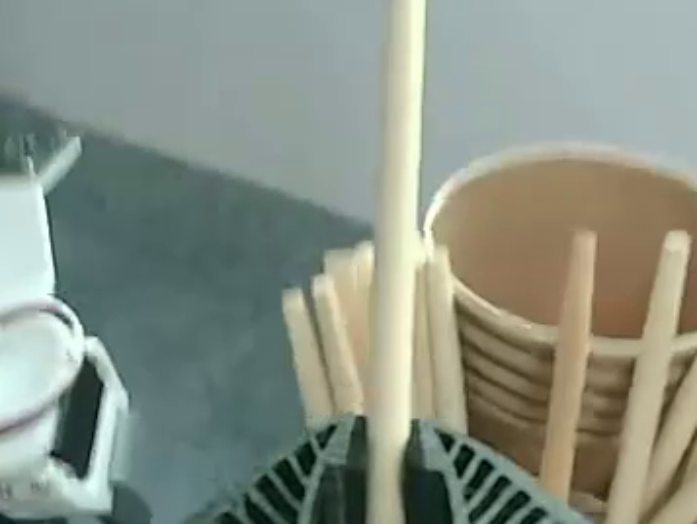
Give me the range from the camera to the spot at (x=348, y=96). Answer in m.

~0.54 meters.

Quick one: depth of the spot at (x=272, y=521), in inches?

~4 inches.

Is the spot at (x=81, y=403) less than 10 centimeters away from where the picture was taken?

No.

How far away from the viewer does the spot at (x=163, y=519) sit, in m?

~0.34 meters.

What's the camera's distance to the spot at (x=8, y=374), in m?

~0.24 meters.

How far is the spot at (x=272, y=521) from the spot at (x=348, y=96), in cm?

~45 centimeters.

